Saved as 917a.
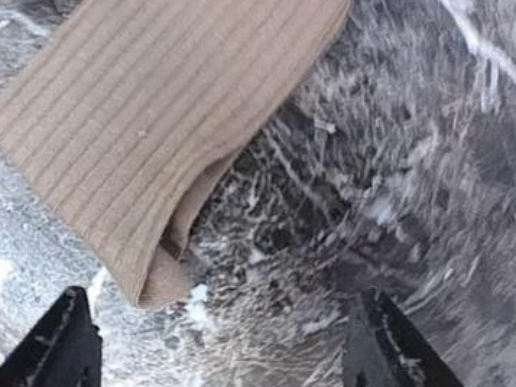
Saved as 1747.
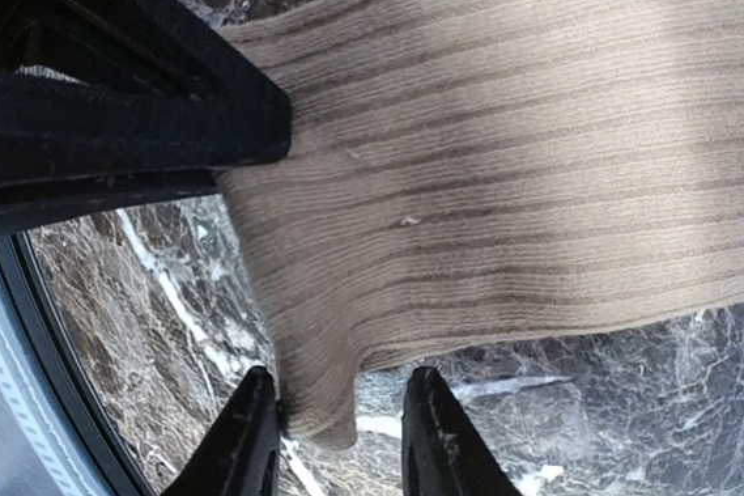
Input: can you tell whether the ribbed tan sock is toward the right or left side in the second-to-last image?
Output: left
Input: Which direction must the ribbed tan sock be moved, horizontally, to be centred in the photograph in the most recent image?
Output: left
